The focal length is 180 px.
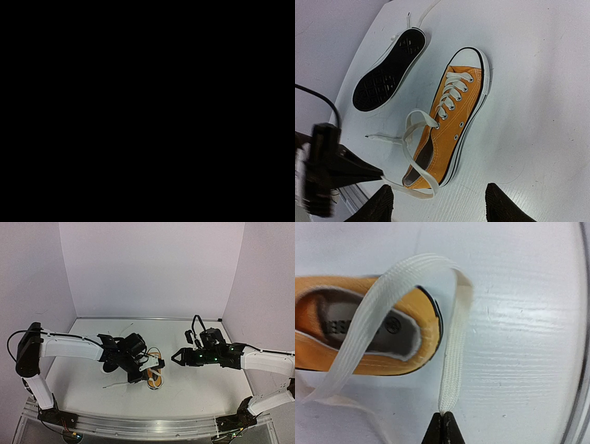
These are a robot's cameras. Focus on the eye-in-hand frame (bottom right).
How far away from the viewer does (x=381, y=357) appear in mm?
96

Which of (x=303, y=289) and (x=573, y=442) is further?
(x=573, y=442)

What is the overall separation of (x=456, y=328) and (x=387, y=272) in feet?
0.22

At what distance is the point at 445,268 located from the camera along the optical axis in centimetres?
13.1

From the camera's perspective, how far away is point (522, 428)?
0.14m

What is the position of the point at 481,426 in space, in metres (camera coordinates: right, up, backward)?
(0.035, -0.084, -0.142)

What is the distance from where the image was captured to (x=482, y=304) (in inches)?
5.27

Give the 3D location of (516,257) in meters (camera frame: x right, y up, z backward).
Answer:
(0.062, 0.063, -0.131)

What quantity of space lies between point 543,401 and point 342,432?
7.85 inches

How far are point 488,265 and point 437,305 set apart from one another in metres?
0.05

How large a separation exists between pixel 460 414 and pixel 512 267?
13.0 centimetres

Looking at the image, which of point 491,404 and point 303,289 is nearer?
point 303,289

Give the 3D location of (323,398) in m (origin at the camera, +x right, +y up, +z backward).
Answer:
(-0.115, -0.063, -0.138)

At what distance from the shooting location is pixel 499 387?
0.456 feet

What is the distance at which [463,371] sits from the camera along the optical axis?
0.14m

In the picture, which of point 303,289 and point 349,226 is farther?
point 349,226

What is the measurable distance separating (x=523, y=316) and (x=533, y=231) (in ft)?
0.27

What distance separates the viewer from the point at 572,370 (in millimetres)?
139

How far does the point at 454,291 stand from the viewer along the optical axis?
0.436 feet

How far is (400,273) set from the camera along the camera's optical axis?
0.422 ft

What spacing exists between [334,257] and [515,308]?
16.3cm
